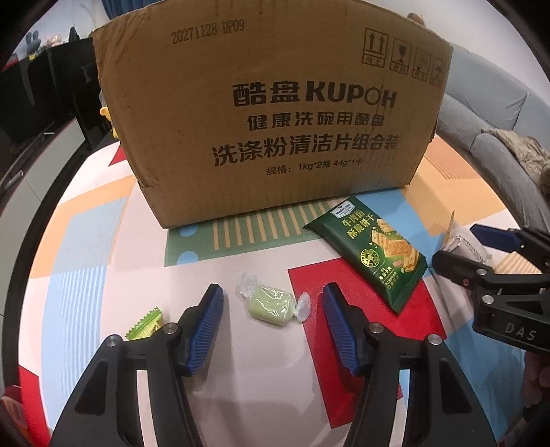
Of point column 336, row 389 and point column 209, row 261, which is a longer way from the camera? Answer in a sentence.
My answer is point column 209, row 261.
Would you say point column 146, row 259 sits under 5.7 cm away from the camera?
no
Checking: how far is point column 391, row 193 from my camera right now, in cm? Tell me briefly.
17.7 cm.
